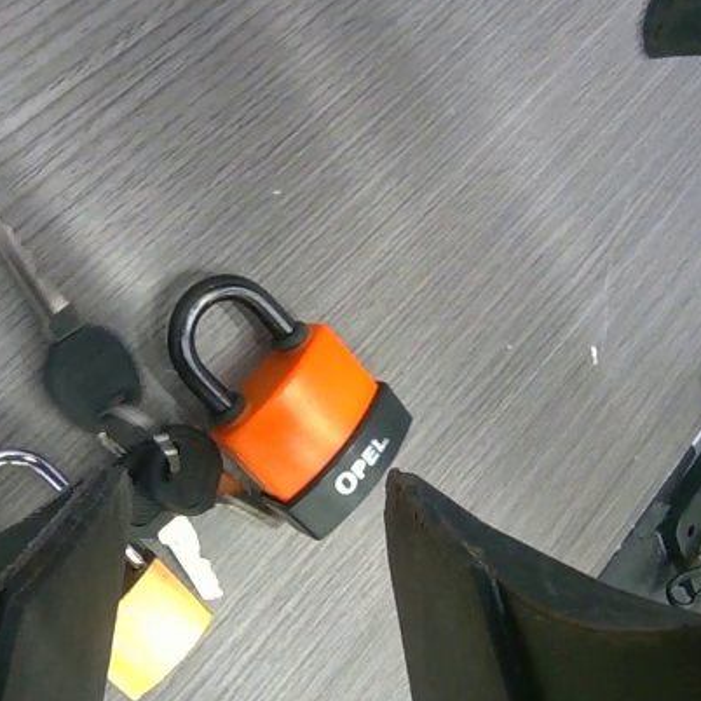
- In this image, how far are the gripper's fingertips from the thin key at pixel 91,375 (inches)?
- 1.8 in
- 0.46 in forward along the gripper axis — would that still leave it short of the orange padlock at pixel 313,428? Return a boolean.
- true
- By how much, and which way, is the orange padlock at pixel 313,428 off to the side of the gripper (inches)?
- 0.5 in right
